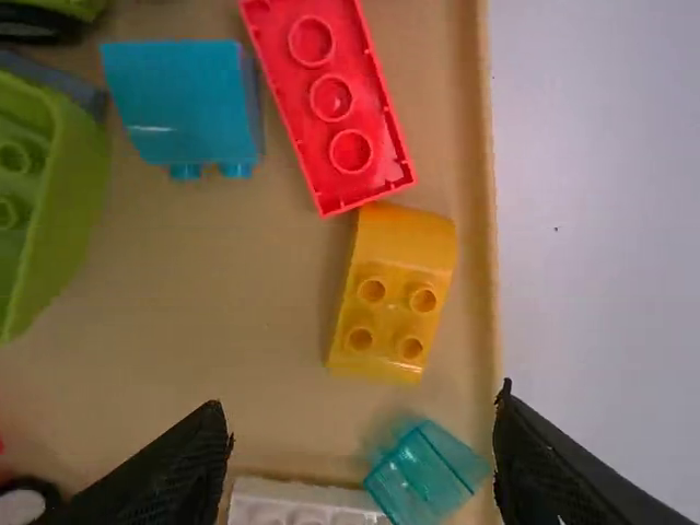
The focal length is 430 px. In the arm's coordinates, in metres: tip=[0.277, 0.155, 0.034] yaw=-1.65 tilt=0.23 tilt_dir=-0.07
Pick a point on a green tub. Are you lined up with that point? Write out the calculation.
Green tub: pixel (60, 219)
Spot straight below the gripper: (361, 346)
Offset right in the picture ~ -0.077 m
Offset up in the picture ~ 0.043 m
Picture right, in the arm's axes = (cos(yaw), sin(yaw)) = (cos(-1.65), sin(-1.65)) = (-0.079, -0.997)
Picture up, in the arm's axes = (-sin(yaw), cos(yaw)) = (0.997, -0.079)
Move = offset right * picture right + offset up * picture up = -0.077 * (-0.079, -0.997) + 0.043 * (0.997, -0.079) = (0.049, 0.073) m
New position = tip + move = (0.277, 0.155) + (0.049, 0.073) = (0.326, 0.228) m
Distance to move = sqrt(0.049**2 + 0.073**2) = 0.088 m
Lined up (within 0.02 m)? 0.088 >= 0.02, so no
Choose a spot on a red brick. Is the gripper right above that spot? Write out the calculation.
Red brick: pixel (327, 98)
Spot straight below the gripper: (361, 346)
Offset right in the picture ~ -0.009 m
Offset up in the picture ~ 0.075 m
Picture right, in the arm's axes = (cos(yaw), sin(yaw)) = (cos(-1.65), sin(-1.65)) = (-0.079, -0.997)
Picture up, in the arm's axes = (-sin(yaw), cos(yaw)) = (0.997, -0.079)
Move = offset right * picture right + offset up * picture up = -0.009 * (-0.079, -0.997) + 0.075 * (0.997, -0.079) = (0.075, 0.003) m
New position = tip + move = (0.277, 0.155) + (0.075, 0.003) = (0.352, 0.158) m
Distance to move = sqrt(0.075**2 + 0.003**2) = 0.075 m
Lined up (within 0.02 m)? 0.075 >= 0.02, so no
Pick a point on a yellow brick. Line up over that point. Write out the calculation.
Yellow brick: pixel (389, 295)
Spot straight below the gripper: (361, 346)
Offset right in the picture ~ 0.009 m
Offset up in the picture ~ 0.016 m
Picture right, in the arm's axes = (cos(yaw), sin(yaw)) = (cos(-1.65), sin(-1.65)) = (-0.079, -0.997)
Picture up, in the arm's axes = (-sin(yaw), cos(yaw)) = (0.997, -0.079)
Move = offset right * picture right + offset up * picture up = 0.009 * (-0.079, -0.997) + 0.016 * (0.997, -0.079) = (0.015, -0.010) m
New position = tip + move = (0.277, 0.155) + (0.015, -0.010) = (0.292, 0.145) m
Distance to move = sqrt(0.015**2 + (-0.010)**2) = 0.018 m
Lined up already (within 0.02 m)? 0.018 < 0.02, so yes
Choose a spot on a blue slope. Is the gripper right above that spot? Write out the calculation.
Blue slope: pixel (181, 98)
Spot straight below the gripper: (361, 346)
Offset right in the picture ~ -0.045 m
Offset up in the picture ~ 0.072 m
Picture right, in the arm's axes = (cos(yaw), sin(yaw)) = (cos(-1.65), sin(-1.65)) = (-0.079, -0.997)
Picture up, in the arm's axes = (-sin(yaw), cos(yaw)) = (0.997, -0.079)
Move = offset right * picture right + offset up * picture up = -0.045 * (-0.079, -0.997) + 0.072 * (0.997, -0.079) = (0.075, 0.039) m
New position = tip + move = (0.277, 0.155) + (0.075, 0.039) = (0.352, 0.194) m
Distance to move = sqrt(0.075**2 + 0.039**2) = 0.085 m
Lined up (within 0.02 m)? 0.085 >= 0.02, so no
